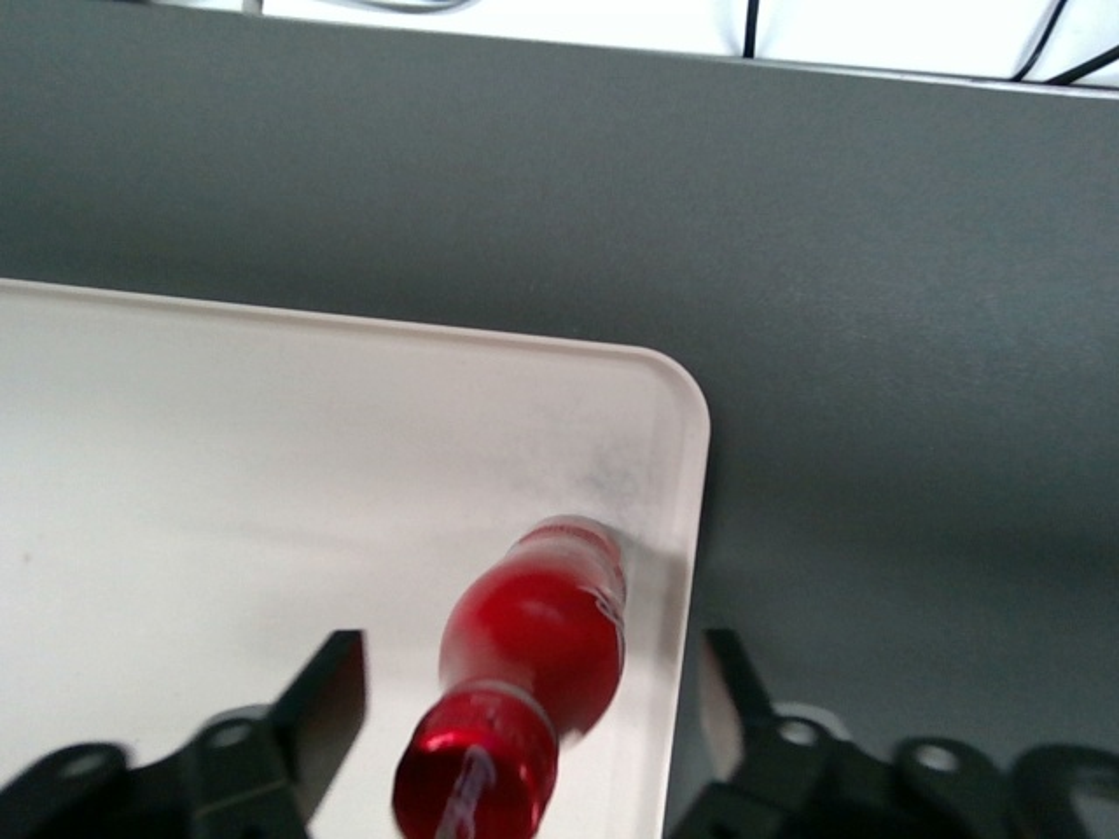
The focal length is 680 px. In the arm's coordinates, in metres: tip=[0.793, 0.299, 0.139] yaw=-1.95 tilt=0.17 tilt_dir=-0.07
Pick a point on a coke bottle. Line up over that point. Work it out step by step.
Coke bottle: pixel (534, 675)
Going straight down, the gripper lands at: (525, 651)
Offset right in the image ≈ 0.002 m
Offset up in the image ≈ -0.006 m
Image right, in the arm's axes = (cos(yaw), sin(yaw)) = (cos(-1.95), sin(-1.95)) = (-0.370, -0.929)
Image up, in the arm's axes = (-sin(yaw), cos(yaw)) = (0.929, -0.370)
Move = offset right · image right + offset up · image up = 0.002 · (-0.370, -0.929) + (-0.006) · (0.929, -0.370) = (-0.006, 0.000) m
Goal = tip + move = (0.793, 0.299) + (-0.006, 0.000) = (0.787, 0.299) m
Length of the move = √((-0.006)² + 0.000²) = 0.006 m
Lined up before the move (within 0.02 m)? 0.006 < 0.02, so yes
